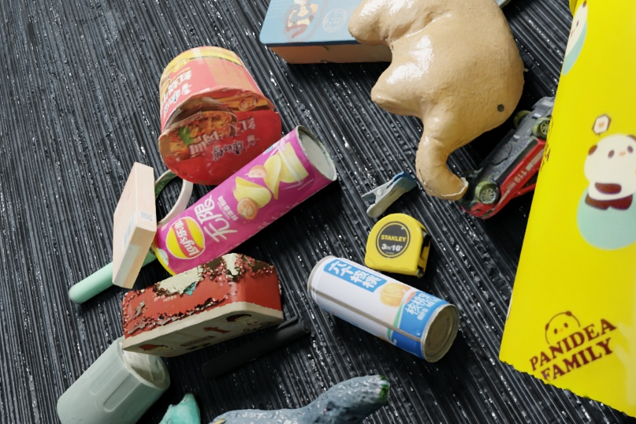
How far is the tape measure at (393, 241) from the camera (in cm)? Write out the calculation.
Edge pixels: (365, 245), (430, 245)
Actual size across the line of sight: about 6.1 cm
Size in the image = 430 - 365 = 65 px
Focal length: about 720 px
Distance = focal length * actual size / size in the image = 720 * 6.1 / 65 = 67.6 cm
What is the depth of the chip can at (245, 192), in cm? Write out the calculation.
Edge pixels: (157, 259), (324, 148)
Actual size across the line of sight: about 21.8 cm
Size in the image = sqrt((324 - 157)^2 + (259 - 148)^2) = 201 px
Distance = focal length * actual size / size in the image = 720 * 21.8 / 201 = 78.1 cm
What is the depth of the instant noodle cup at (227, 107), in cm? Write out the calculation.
Edge pixels: (215, 46), (215, 185)
Actual size across the line of sight: about 16.0 cm
Size in the image = 185 - 46 = 139 px
Distance = focal length * actual size / size in the image = 720 * 16.0 / 139 = 82.9 cm
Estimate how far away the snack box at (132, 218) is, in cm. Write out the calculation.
Edge pixels: (135, 162), (131, 288)
Actual size across the line of sight: about 15.1 cm
Size in the image = sqrt((135 - 131)^2 + (288 - 162)^2) = 126 px
Distance = focal length * actual size / size in the image = 720 * 15.1 / 126 = 86.3 cm
